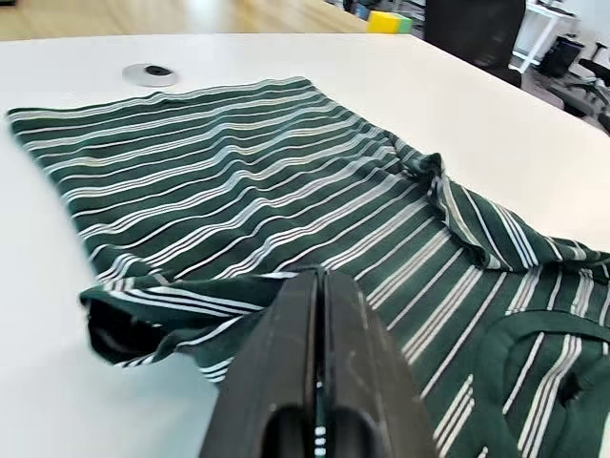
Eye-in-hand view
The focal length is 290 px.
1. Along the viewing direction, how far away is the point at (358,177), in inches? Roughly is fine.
Looks like 11in.
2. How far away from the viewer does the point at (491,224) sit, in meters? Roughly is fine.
Its depth is about 0.24m.
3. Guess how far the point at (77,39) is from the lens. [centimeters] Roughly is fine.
The camera is 32cm from the point at (77,39).
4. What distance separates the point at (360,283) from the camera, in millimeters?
The camera is 189mm from the point at (360,283).
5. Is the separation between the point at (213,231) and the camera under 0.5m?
Yes
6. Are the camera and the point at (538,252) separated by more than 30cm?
No
